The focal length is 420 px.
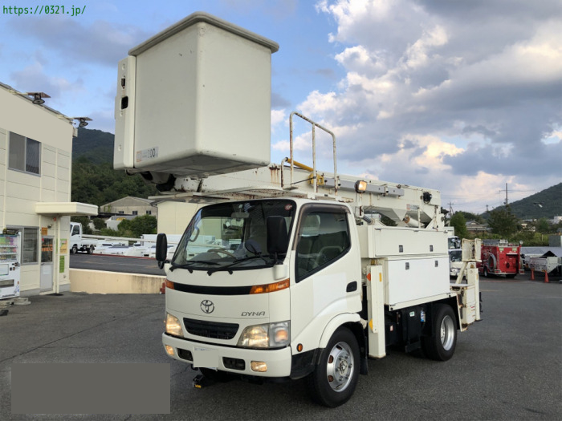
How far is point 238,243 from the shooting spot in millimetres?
4488

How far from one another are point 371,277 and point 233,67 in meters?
2.84

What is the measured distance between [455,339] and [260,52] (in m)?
5.24

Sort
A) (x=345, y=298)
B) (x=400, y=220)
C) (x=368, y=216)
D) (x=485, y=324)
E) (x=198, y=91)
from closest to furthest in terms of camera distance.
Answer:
(x=198, y=91) < (x=345, y=298) < (x=368, y=216) < (x=400, y=220) < (x=485, y=324)

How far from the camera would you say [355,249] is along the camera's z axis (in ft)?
16.3

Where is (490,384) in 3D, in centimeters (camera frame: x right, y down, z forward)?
(264, 219, 531)

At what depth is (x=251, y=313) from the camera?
3961 mm

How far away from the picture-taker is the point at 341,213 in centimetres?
502

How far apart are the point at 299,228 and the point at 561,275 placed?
71.8 feet

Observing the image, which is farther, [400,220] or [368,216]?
[400,220]

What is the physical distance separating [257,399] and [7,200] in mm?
11587

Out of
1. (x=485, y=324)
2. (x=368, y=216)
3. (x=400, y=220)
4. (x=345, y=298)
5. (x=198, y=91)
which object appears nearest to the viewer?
(x=198, y=91)

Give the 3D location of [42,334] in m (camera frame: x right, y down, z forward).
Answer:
(-4.75, 2.48, 8.42)

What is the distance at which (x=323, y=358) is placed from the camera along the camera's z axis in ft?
13.9

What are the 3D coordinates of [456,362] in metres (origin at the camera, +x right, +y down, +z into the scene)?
(2.63, 2.28, 6.34)

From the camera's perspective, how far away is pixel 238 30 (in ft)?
13.8

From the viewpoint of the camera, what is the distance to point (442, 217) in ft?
26.8

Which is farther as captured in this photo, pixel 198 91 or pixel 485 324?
pixel 485 324

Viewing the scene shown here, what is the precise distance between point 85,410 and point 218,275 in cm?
199

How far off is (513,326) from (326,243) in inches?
264

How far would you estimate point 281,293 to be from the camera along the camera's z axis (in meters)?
3.96

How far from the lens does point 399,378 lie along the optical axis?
555cm

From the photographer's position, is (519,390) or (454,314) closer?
(519,390)
